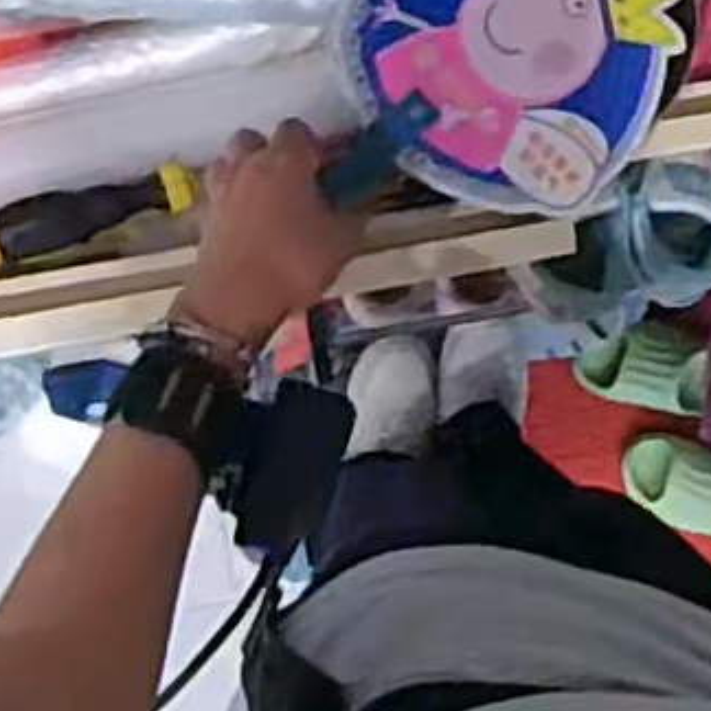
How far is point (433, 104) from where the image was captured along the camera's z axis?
65.5 cm

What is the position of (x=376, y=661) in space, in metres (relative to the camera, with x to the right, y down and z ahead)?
(0.009, 0.119, 0.522)

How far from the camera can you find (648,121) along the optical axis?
0.653 metres

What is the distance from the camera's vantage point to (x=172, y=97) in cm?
74.5

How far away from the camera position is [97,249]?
0.754 m

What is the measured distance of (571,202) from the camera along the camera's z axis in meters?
0.653

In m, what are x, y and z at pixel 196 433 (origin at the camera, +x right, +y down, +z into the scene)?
(-0.059, 0.029, 0.509)

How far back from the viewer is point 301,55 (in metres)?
0.741

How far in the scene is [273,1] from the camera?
27.23 inches

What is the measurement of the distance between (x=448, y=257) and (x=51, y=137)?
0.236 m

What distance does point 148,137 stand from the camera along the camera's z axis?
750 mm

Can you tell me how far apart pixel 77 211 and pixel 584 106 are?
0.288 metres

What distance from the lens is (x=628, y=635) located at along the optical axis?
537 mm

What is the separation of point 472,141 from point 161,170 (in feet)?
0.598

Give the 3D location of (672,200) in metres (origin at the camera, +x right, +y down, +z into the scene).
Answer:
(0.247, -0.121, 0.996)
